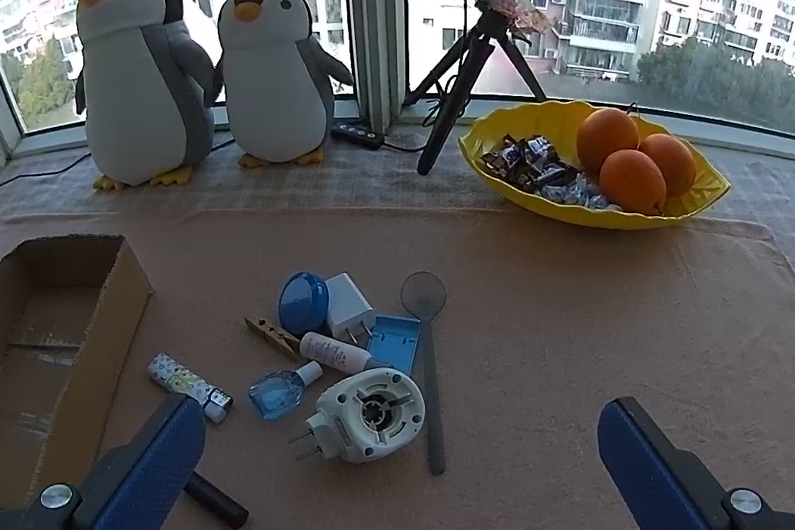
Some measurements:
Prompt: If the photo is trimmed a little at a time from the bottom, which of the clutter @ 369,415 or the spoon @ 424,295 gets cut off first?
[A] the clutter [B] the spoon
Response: A

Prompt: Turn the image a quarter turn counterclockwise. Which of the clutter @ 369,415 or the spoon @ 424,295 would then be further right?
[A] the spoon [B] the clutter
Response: B

